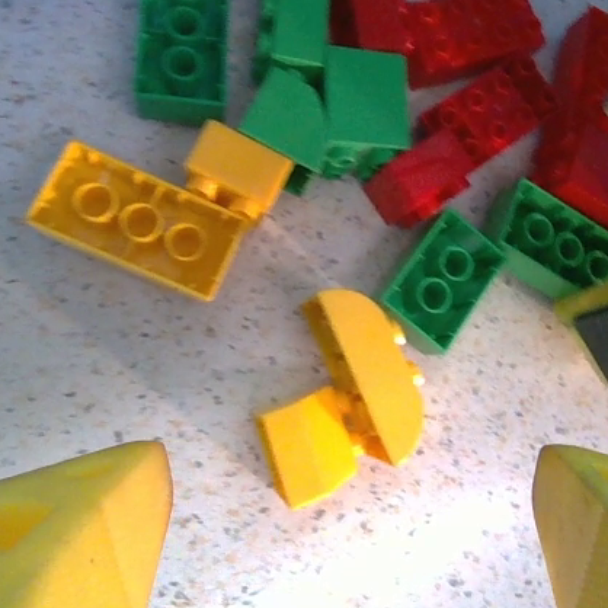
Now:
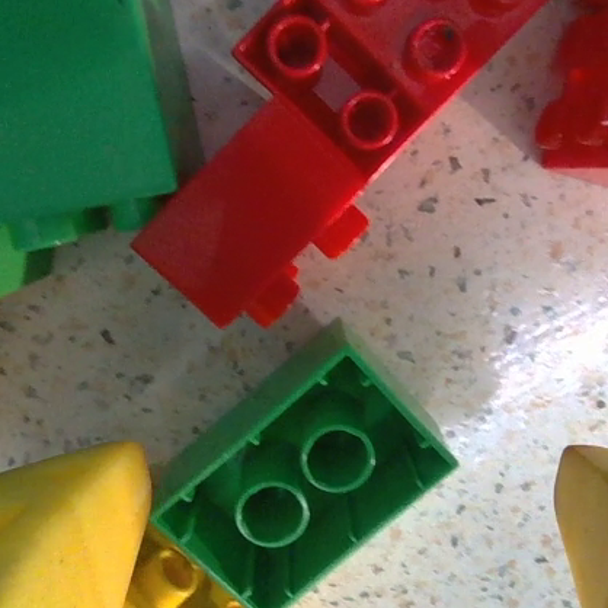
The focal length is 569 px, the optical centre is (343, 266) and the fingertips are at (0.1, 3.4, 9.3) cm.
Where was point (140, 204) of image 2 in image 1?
[390, 151]
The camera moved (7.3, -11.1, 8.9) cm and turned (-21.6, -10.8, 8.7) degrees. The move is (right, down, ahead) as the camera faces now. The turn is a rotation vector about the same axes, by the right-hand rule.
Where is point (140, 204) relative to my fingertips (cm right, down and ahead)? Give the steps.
Same point in image 1: (390, 151)
Lens distortion: small
Without the rotation = (390, 151) rotated by (21.6, 10.8, -8.7) degrees = (479, -130)
Disparity in x = 479 - 140 = 339 px
Pixels from centre = 479 - 343 = 136 px
Depth = (focal length · move right - pixels from centre · move ahead) / disparity = (569 · 7.3 - 136 · 8.9) / 339 = (4153.7 - 1210.4) / 339 = 2943.3 / 339 = 8.7 cm
Right of the camera = (x - centre x) · depth / focal length = (140 - 343) · 8.7 / 569 = -3.1 cm
Down from the camera = (y - centre y) · depth / focal length = (204 - 266) · 8.7 / 569 = -0.9 cm
From the fingertips = (right, down, depth) - fingertips = (-3.1, -0.9, 8.7) - (0.1, 3.4, 9.3) = (-3.2, -4.3, -0.6) cm
Would the fingertips close on that exact spot? no
